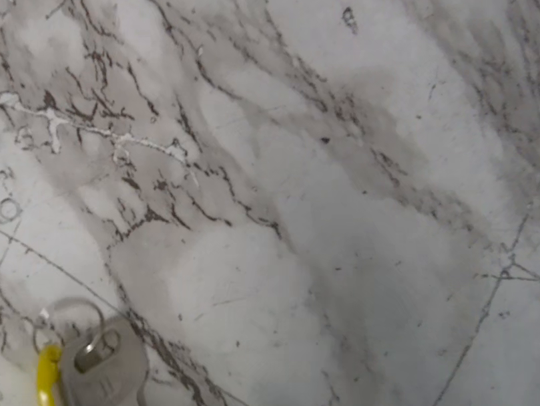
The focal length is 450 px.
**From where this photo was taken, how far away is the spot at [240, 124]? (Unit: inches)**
5.6 in.

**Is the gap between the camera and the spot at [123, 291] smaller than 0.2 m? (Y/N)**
Y.

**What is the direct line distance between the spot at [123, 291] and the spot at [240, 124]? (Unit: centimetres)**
6.0 cm.

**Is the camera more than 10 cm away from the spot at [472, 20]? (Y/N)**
Y.

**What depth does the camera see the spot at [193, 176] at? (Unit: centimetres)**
13.3 cm.

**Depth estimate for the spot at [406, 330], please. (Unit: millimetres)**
165 mm.

